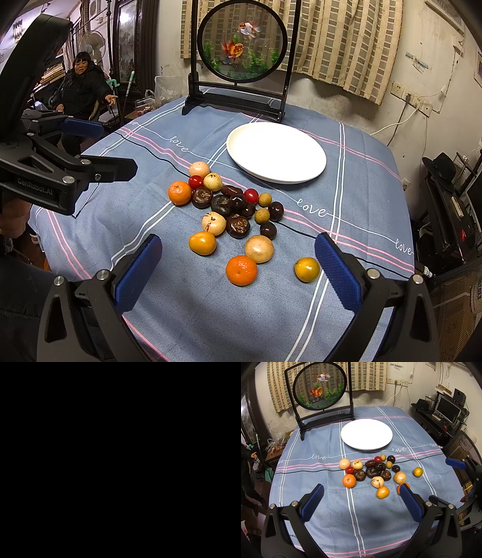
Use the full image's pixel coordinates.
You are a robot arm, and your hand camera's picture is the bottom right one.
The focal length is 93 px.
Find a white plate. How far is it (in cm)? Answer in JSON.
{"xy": [366, 434], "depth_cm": 47.1}
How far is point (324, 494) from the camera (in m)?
0.283
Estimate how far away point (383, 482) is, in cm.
29.4
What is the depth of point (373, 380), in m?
0.739
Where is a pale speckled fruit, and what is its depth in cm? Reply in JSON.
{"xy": [377, 481], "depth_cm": 28.8}
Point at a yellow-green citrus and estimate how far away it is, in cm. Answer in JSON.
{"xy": [418, 471], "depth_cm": 30.1}
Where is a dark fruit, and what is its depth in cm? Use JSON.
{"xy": [359, 475], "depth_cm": 31.6}
